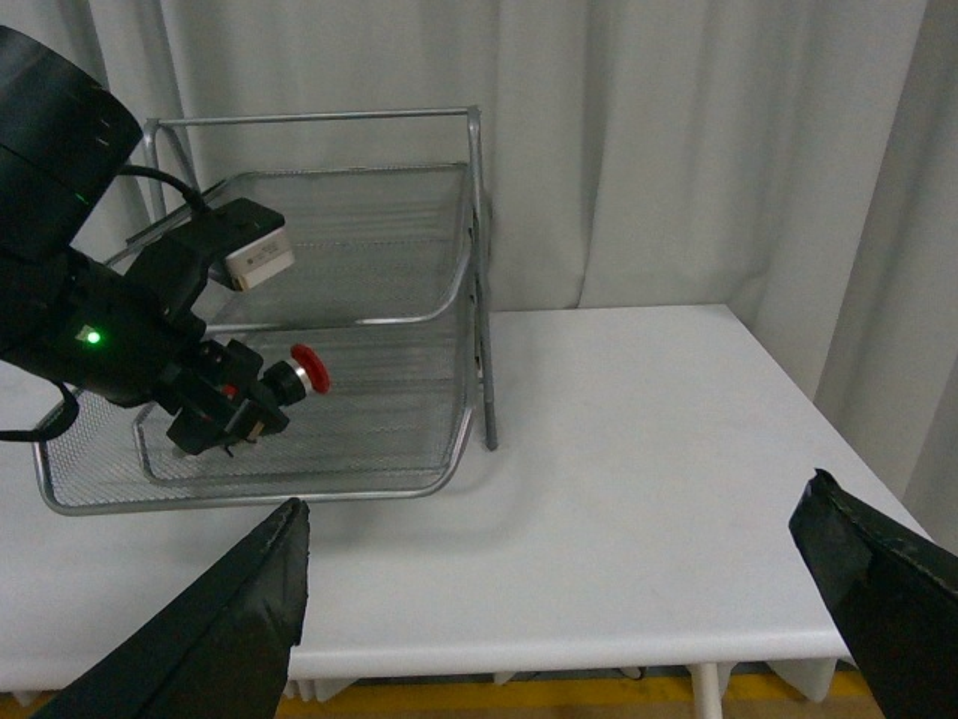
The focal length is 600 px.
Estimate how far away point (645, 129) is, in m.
0.635
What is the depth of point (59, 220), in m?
0.226
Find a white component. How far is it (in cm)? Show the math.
Pixel: (264, 258)
Edges: (231, 276), (290, 244)
Apparent span = √((290 - 231)² + (276 - 244)²) = 67 px
Real span ≈ 3.5 cm
Distance = focal length · real span / apparent span = 600 · 3.5 / 67 = 31.3 cm
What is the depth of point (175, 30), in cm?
55.3
